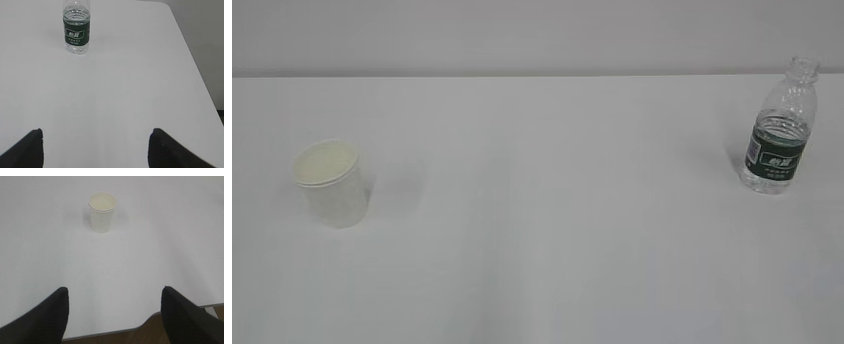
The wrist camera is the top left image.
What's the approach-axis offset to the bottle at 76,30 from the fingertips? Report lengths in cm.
36.2 centimetres.

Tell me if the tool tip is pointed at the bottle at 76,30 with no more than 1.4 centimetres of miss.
no

